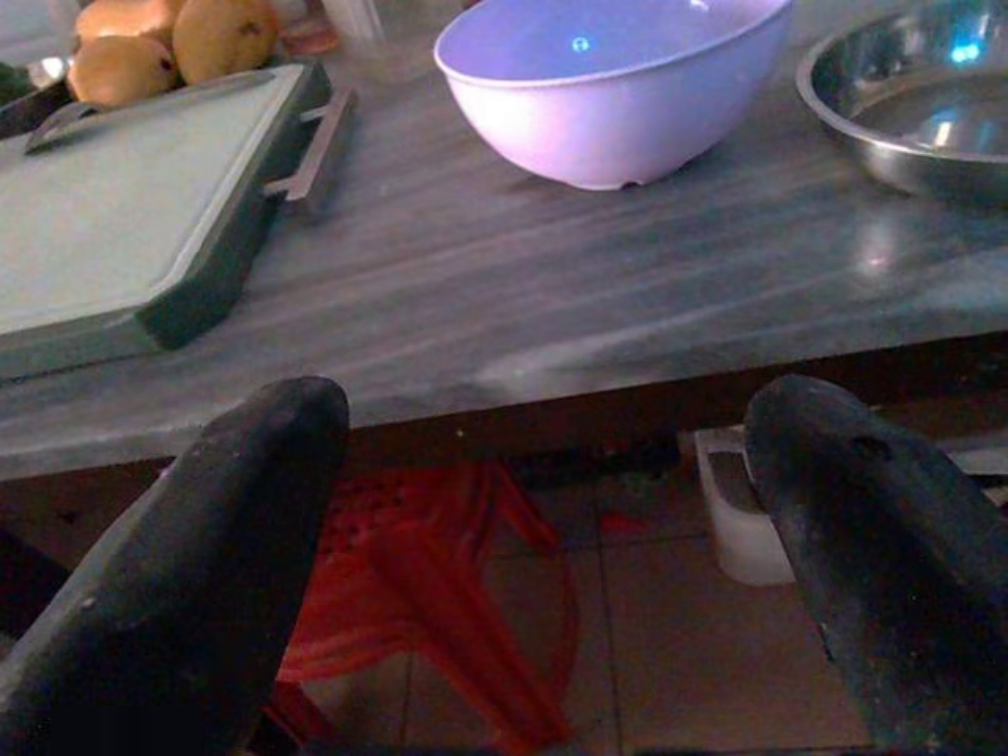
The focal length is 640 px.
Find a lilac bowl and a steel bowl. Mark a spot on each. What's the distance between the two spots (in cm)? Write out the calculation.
Lilac bowl: pixel (596, 93), depth: about 20.3 cm
Steel bowl: pixel (907, 87), depth: about 23.9 cm
Difference in the image plane: about 12.4 cm
Depth difference = 23.9 - 20.3 = 3.6 cm
Distance = sqrt(difference in the image plane^2 + depth difference^2) = sqrt(12.4^2 + 3.6^2) = 12.9 cm
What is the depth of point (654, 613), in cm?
83.8
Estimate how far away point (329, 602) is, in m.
0.465
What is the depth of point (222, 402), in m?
0.223
